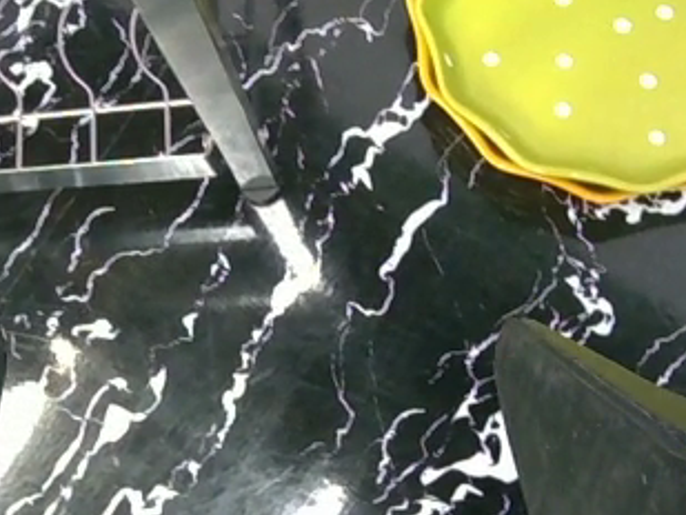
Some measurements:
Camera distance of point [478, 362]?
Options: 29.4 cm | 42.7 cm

42.7 cm

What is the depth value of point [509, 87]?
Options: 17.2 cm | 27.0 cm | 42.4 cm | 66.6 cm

42.4 cm

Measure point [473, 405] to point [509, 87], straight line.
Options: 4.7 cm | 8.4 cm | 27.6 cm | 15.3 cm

15.3 cm

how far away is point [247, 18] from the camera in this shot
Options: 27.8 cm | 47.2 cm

47.2 cm

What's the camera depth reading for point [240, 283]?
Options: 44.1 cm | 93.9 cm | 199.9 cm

44.1 cm

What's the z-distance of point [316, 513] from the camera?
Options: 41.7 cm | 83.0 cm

41.7 cm

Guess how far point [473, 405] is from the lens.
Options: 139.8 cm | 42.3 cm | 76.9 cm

42.3 cm

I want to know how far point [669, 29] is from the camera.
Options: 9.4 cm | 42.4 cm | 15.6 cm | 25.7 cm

42.4 cm

